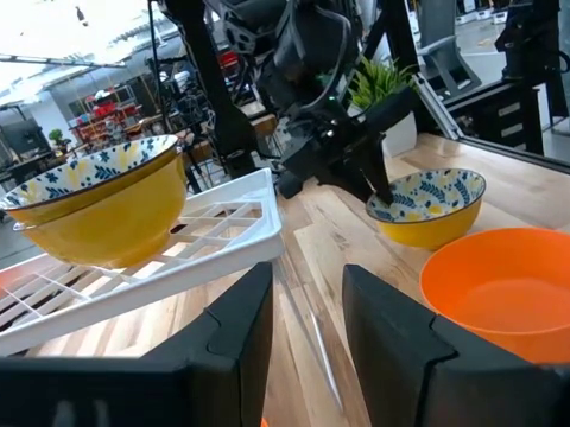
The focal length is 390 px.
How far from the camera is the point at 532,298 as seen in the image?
300mm

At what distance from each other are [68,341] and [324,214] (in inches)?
16.64

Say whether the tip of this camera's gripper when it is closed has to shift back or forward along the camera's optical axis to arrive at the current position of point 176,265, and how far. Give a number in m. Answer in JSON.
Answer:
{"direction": "forward", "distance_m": 0.124}

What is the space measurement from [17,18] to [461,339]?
4959mm

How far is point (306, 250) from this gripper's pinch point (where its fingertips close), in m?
0.408

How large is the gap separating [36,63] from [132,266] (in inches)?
184.13

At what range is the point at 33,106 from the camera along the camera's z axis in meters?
3.961

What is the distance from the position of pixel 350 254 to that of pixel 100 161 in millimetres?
294

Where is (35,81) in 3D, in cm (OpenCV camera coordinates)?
(-260.8, -138.1, 394.6)

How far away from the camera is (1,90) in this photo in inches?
153.74

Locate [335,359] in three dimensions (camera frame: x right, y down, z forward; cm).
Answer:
(4.2, 12.4, 32.3)

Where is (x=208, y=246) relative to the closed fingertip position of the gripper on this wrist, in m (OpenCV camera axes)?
(-0.060, 0.002, 0.146)

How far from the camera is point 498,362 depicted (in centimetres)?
5.8

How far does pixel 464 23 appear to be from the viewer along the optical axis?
240.8 cm

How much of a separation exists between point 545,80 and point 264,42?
0.693 meters

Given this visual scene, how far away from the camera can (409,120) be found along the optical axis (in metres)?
0.708

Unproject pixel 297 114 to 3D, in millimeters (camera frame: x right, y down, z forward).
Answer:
(13, -105, 410)

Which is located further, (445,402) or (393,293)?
(393,293)

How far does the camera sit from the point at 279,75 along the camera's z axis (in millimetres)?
409

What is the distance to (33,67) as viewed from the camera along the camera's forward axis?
3907 mm

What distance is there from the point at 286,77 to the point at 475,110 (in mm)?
515

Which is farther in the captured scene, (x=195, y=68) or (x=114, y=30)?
(x=114, y=30)

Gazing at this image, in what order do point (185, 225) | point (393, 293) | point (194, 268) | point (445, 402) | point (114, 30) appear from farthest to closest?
point (114, 30) > point (185, 225) > point (194, 268) > point (393, 293) > point (445, 402)

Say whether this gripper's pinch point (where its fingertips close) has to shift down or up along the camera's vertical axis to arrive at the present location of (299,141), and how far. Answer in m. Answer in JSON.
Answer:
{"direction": "up", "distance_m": 0.093}

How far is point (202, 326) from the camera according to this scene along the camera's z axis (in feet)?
0.221

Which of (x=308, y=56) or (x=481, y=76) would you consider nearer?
(x=308, y=56)

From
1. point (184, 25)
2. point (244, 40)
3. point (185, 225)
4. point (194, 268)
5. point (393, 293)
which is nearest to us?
point (393, 293)
